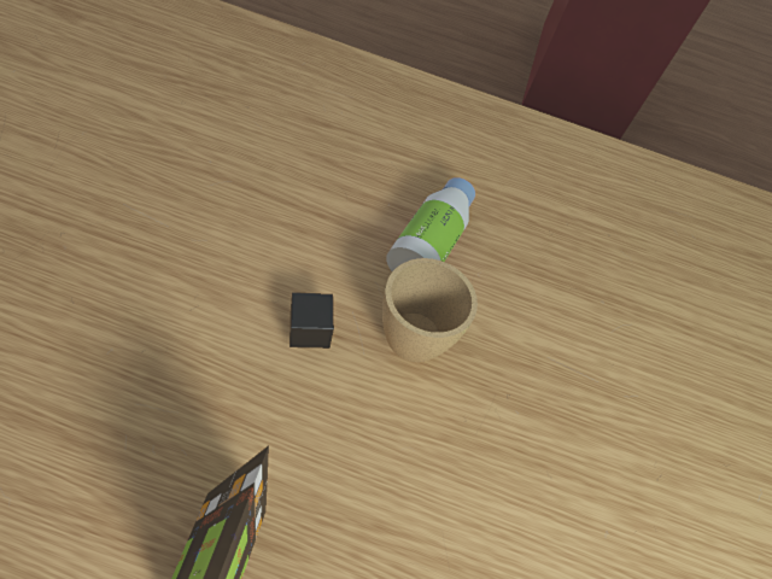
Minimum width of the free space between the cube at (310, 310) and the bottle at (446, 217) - 68 millimetres
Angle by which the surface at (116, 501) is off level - 0 deg
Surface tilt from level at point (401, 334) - 85 deg
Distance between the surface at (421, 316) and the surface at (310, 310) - 102 millimetres
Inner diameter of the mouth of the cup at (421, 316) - 63 millimetres
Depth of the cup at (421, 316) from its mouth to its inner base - 59 millimetres
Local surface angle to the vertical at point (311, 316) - 90 deg
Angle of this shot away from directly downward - 35 deg
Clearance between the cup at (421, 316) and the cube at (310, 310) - 38 millimetres
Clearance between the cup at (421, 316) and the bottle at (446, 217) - 12 millimetres
